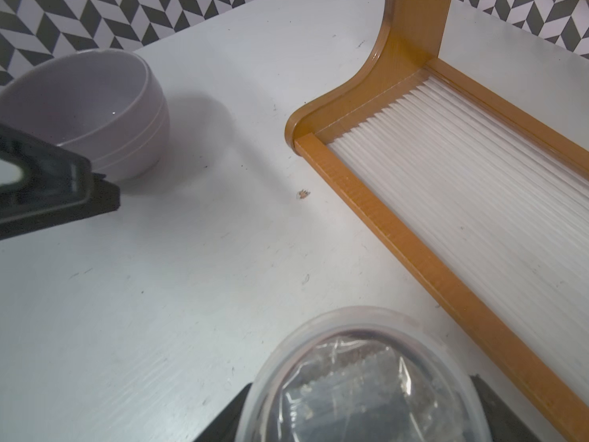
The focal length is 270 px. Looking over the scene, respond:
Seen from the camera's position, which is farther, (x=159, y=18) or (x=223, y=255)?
(x=159, y=18)

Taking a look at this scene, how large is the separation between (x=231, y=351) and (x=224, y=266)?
5.9 centimetres

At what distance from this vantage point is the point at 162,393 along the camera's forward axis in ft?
0.60

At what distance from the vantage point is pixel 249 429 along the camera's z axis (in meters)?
0.07

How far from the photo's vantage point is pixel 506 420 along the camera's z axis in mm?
54

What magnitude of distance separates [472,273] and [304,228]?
0.431 feet

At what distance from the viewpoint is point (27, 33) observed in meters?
0.40

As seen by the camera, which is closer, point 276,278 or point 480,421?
point 480,421

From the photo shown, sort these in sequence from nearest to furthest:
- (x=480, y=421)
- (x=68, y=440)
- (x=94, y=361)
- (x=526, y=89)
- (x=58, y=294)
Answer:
(x=480, y=421) → (x=68, y=440) → (x=94, y=361) → (x=58, y=294) → (x=526, y=89)

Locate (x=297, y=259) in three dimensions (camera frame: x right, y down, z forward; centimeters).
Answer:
(0.5, 2.9, 20.9)

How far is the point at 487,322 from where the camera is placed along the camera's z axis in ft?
0.47

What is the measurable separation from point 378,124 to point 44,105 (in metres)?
0.29

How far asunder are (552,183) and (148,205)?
0.35 m

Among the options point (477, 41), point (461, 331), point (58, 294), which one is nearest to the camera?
point (461, 331)

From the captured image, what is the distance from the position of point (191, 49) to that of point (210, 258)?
29.2cm

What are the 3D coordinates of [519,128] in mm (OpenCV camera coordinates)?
(212, -83, 222)

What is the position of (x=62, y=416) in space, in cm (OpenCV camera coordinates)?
(-14.1, 11.3, 18.8)

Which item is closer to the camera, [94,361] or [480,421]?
[480,421]

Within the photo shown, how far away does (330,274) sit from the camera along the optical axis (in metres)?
0.20

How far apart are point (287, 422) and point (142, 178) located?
10.27 inches

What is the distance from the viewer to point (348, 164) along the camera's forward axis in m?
0.24

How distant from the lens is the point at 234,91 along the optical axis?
1.069ft

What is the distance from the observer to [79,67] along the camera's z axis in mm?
286
